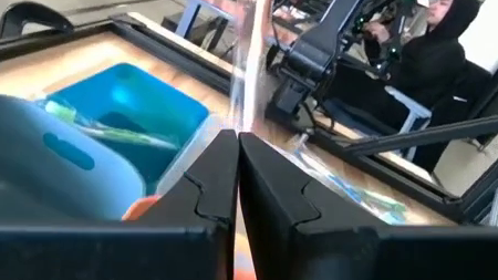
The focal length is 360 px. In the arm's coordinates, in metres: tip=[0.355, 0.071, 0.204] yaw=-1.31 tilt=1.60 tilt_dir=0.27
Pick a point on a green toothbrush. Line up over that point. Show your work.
Green toothbrush: pixel (107, 130)
Where the gripper would land: below the image
Offset right in the image ≈ -0.054 m
Offset up in the image ≈ 0.221 m
Image right, in the arm's axes = (cos(yaw), sin(yaw)) = (cos(-1.31), sin(-1.31)) = (0.258, -0.966)
Image up, in the arm's axes = (-sin(yaw), cos(yaw)) = (0.966, 0.258)
Move = offset right × image right + offset up × image up = -0.054 × (0.258, -0.966) + 0.221 × (0.966, 0.258) = (0.200, 0.109) m
New position = tip + move = (0.355, 0.071) + (0.200, 0.109) = (0.555, 0.180) m
Length of the move = √(0.200² + 0.109²) = 0.228 m
Lined up already (within 0.02 m)? 0.228 ≥ 0.02, so no
